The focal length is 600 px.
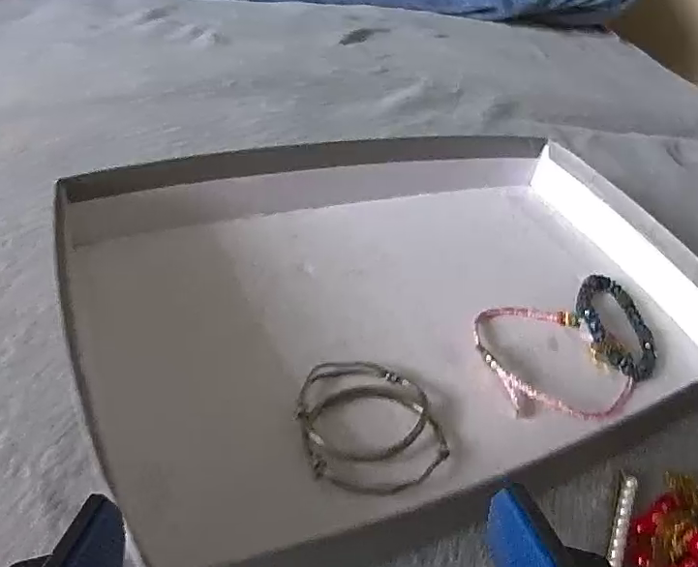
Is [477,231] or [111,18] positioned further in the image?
[111,18]

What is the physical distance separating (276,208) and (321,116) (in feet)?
0.504

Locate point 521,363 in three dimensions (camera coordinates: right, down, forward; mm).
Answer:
(74, 33, 246)

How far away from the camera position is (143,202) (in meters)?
0.264

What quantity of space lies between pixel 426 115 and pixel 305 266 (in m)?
0.247

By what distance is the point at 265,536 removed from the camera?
0.541ft

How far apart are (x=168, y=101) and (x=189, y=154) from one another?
0.290 ft

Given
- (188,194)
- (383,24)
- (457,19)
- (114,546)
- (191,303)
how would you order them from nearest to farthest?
(114,546) → (191,303) → (188,194) → (383,24) → (457,19)

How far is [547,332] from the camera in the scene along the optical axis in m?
0.266

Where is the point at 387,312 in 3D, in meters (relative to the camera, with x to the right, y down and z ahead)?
(0.017, 0.012, 0.258)

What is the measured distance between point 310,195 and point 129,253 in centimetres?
9.8

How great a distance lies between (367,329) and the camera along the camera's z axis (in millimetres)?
247

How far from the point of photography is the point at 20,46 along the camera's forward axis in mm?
494

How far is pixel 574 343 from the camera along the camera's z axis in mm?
263

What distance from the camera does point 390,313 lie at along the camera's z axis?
0.257 metres

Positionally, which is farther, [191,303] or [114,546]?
[191,303]

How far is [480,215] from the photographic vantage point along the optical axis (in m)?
0.336

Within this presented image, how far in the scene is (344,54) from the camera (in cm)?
56.2

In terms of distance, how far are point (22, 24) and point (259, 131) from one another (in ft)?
1.310

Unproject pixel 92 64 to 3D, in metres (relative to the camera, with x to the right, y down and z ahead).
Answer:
(-0.218, -0.197, 0.462)

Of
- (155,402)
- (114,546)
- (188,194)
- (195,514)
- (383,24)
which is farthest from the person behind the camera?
(383,24)

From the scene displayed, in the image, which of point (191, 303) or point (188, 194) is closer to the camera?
point (191, 303)

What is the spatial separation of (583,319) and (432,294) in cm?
7.4
